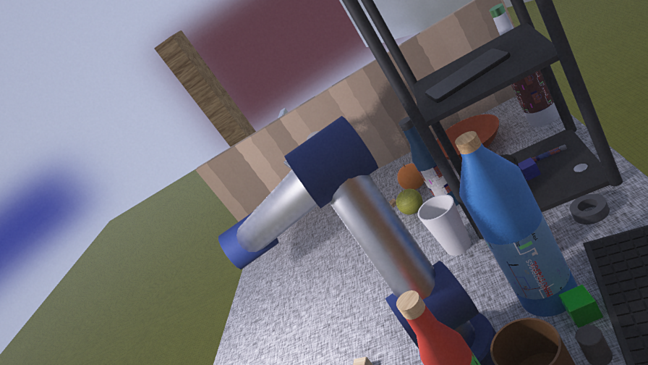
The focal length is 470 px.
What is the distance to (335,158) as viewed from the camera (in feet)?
2.096

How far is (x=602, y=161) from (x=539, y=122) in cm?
32.1

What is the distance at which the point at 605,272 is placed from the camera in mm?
700

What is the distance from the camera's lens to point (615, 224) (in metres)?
0.782

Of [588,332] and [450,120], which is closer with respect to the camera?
[588,332]

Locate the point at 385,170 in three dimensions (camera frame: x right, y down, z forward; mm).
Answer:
(185, -36, 1417)

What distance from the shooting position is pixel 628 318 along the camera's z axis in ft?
2.054

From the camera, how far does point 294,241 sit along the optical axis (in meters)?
1.383

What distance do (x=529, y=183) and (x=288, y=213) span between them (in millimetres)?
518

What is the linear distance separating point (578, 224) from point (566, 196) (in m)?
0.076

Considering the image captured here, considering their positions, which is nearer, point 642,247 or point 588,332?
point 588,332

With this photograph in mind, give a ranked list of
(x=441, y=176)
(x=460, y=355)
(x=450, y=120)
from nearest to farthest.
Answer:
(x=460, y=355) < (x=441, y=176) < (x=450, y=120)

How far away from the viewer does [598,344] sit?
0.596 metres

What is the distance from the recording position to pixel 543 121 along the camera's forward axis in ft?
3.696

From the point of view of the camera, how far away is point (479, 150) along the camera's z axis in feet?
2.048

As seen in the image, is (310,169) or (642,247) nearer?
(310,169)

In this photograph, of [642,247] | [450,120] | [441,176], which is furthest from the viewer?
[450,120]

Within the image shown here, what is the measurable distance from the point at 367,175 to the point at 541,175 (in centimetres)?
49.2

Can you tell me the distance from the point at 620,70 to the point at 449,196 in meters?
1.973

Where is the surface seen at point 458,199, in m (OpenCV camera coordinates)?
(0.255, 0.032, 0.898)

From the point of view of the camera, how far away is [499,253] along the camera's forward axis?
0.682 metres

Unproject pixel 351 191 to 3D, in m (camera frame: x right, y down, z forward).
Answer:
(0.039, 0.013, 0.654)

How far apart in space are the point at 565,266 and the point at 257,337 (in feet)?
2.279
